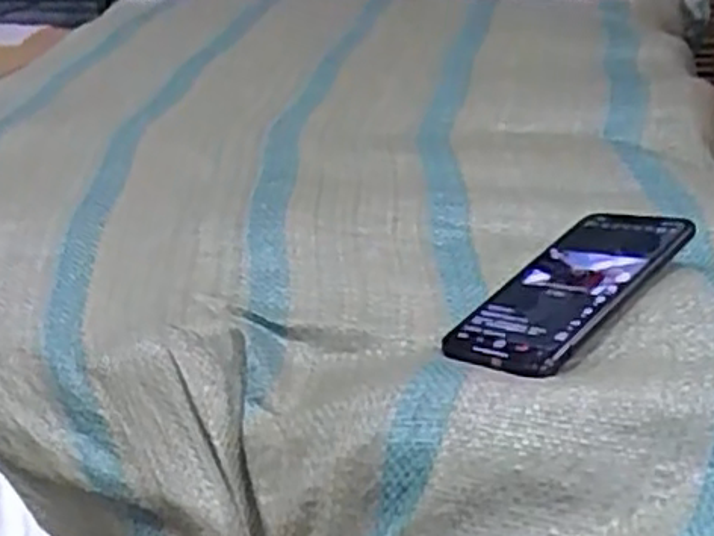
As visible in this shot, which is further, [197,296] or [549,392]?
[197,296]

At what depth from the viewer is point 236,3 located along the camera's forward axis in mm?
1145

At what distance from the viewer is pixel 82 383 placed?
0.549 m

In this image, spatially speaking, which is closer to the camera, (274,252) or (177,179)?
(274,252)

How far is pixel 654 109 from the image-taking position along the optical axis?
2.341 ft

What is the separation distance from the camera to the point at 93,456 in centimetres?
52.9

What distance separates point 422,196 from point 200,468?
10.12 inches

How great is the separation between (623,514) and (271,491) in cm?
17.5

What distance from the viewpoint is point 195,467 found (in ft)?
1.650

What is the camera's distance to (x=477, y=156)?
708 mm

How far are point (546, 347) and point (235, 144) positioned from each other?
0.351 m

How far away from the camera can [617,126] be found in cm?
72.8

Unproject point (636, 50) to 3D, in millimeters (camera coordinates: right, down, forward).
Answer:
(260, -202, 850)

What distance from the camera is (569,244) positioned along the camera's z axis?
1.823 feet

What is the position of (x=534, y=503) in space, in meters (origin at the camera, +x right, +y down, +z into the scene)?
(0.083, 0.110, 0.427)

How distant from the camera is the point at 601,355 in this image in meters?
0.479

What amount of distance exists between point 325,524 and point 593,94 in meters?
0.460

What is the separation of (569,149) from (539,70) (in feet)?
0.631

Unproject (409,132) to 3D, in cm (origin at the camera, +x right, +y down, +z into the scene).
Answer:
(4.1, -10.8, 71.9)

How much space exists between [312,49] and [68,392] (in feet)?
1.931

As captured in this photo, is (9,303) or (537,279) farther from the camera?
(9,303)

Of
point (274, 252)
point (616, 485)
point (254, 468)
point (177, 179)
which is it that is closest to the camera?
point (616, 485)

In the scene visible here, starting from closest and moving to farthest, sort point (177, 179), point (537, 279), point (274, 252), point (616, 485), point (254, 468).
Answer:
point (616, 485) < point (254, 468) < point (537, 279) < point (274, 252) < point (177, 179)
